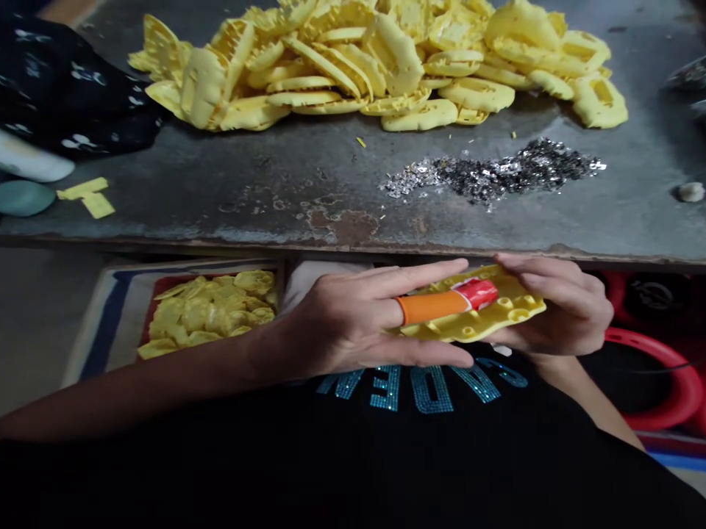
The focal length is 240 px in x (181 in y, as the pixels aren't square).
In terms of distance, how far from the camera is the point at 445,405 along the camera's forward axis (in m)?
0.14

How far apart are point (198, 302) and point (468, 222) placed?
0.82m

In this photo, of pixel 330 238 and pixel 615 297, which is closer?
pixel 330 238

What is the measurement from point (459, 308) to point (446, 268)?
0.04 m

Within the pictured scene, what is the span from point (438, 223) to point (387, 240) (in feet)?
0.24

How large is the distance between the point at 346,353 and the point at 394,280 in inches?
2.33

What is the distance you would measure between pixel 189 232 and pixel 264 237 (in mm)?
104

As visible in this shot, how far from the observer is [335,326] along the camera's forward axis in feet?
0.40

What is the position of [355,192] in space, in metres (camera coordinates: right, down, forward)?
(0.004, -0.133, 0.335)

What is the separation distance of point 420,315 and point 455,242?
192mm

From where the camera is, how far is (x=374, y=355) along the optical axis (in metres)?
0.14

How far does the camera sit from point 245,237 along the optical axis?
0.35 m

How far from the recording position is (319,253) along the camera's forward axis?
1.315 ft

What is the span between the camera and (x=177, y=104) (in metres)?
0.40

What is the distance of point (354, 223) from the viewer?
1.043 ft

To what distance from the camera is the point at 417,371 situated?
0.518 ft

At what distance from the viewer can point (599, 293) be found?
0.11 metres

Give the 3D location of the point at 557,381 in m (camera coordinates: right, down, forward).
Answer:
(0.174, 0.134, 0.175)

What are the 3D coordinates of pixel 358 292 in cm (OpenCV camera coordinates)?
(0.3, 2.1, 13.7)
